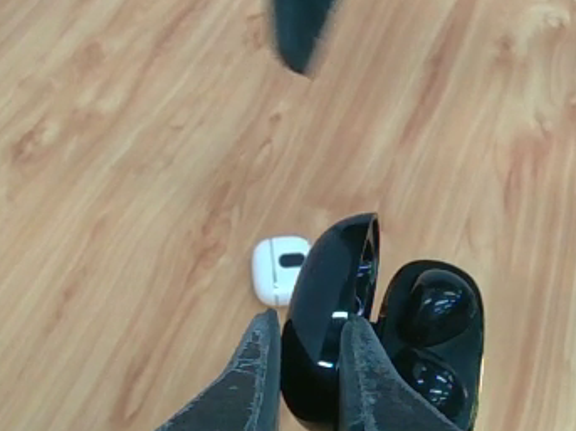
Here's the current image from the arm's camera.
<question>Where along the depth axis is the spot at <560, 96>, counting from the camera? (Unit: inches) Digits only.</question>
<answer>24.9</answer>
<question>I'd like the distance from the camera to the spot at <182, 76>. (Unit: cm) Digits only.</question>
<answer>66.9</answer>
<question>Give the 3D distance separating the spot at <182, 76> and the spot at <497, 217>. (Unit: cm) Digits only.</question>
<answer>30.9</answer>
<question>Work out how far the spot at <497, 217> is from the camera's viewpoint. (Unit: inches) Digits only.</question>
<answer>21.8</answer>
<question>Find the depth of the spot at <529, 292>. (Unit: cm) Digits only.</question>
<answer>51.0</answer>
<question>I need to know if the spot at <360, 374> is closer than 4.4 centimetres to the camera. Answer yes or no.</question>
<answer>no</answer>
